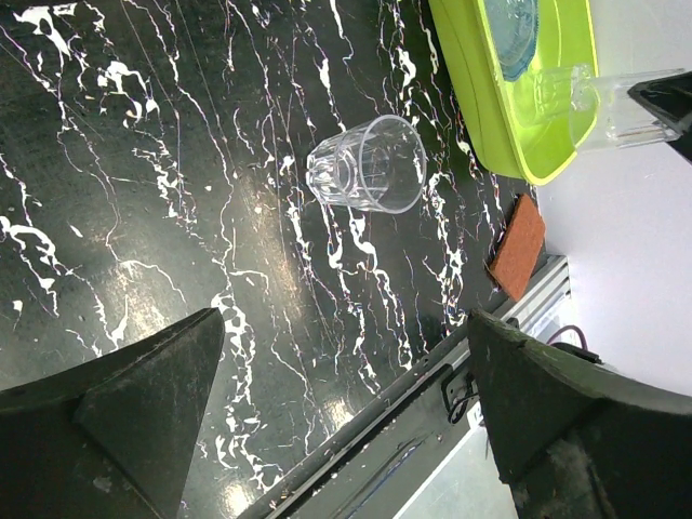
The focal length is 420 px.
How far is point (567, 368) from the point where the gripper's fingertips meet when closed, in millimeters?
76

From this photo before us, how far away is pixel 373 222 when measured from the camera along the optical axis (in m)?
0.474

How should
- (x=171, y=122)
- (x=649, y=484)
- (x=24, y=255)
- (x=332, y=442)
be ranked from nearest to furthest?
(x=649, y=484), (x=24, y=255), (x=171, y=122), (x=332, y=442)

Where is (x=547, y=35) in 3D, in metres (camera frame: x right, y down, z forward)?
(0.311, -0.355, 0.648)

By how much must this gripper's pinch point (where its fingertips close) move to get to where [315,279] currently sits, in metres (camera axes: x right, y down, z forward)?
(-0.031, -0.003, 0.279)

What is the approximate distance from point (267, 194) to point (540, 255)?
0.577m

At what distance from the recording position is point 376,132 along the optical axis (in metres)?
0.382

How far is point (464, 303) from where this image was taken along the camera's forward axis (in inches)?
23.67

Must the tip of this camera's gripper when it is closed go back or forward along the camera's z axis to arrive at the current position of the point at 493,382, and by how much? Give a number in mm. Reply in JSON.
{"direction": "back", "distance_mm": 27}

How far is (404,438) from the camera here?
1.752ft

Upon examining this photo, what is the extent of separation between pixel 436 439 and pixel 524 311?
278mm

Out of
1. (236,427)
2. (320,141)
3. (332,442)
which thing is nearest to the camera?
(236,427)

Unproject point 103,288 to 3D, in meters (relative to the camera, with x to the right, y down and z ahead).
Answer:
(-0.178, 0.018, 0.305)

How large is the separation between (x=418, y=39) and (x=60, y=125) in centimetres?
39.6

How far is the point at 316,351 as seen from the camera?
43.6 cm

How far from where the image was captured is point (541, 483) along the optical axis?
9.2 cm

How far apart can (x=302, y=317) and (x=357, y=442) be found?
0.180m

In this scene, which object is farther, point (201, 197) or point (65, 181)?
point (201, 197)

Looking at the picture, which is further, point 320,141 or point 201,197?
point 320,141

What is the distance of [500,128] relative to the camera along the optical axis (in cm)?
51.2

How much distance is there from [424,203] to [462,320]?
18.5 centimetres

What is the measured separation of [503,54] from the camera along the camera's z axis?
57.9 centimetres

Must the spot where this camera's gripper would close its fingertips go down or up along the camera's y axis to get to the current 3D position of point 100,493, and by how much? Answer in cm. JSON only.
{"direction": "down", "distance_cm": 2.3}

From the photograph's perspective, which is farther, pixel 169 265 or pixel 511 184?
pixel 511 184

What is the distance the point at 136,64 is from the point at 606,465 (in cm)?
36.0

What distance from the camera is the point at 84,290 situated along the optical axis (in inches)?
11.72

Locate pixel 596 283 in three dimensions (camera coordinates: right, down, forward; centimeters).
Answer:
(47.3, 3.9, 79.6)
